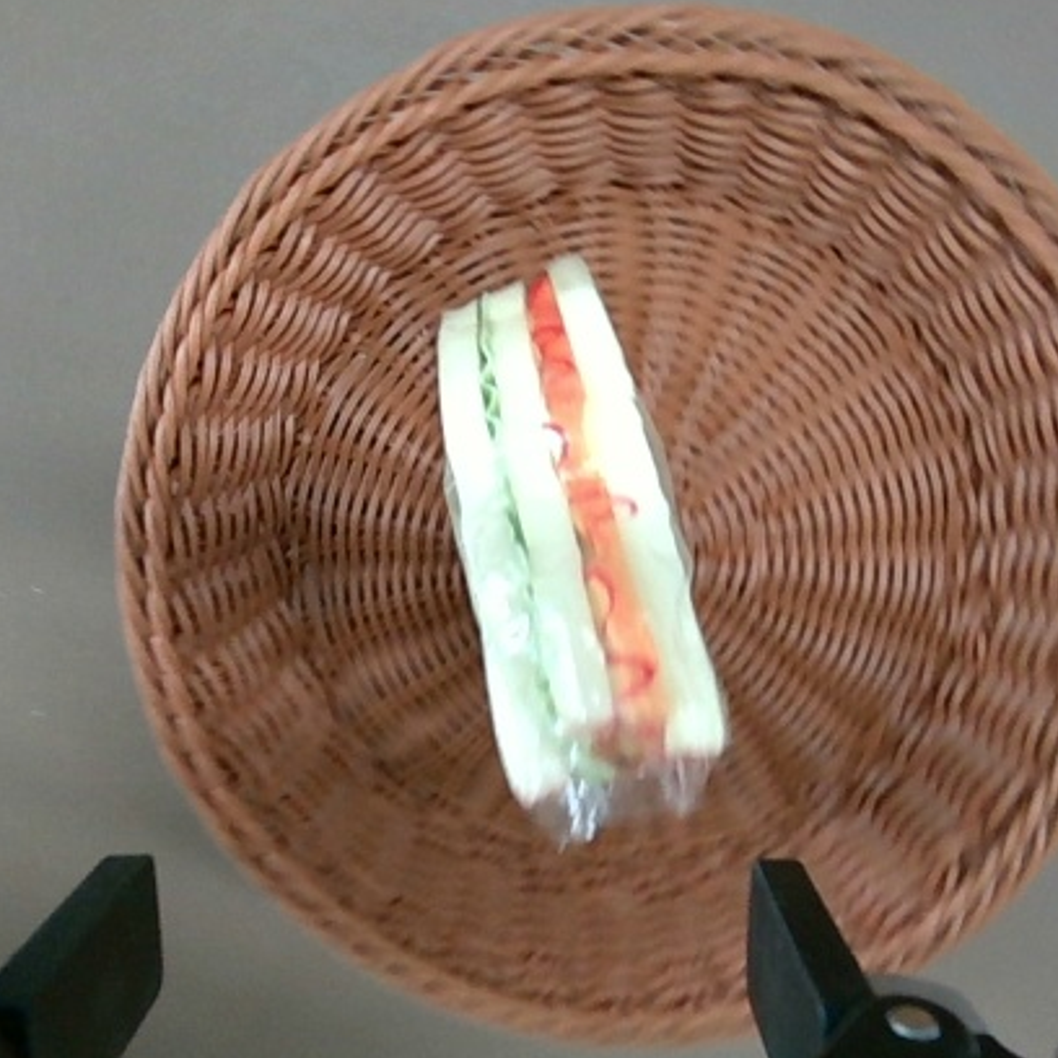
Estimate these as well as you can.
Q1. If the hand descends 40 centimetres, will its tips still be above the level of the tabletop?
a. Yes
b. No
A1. b

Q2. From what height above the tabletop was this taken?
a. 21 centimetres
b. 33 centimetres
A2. b

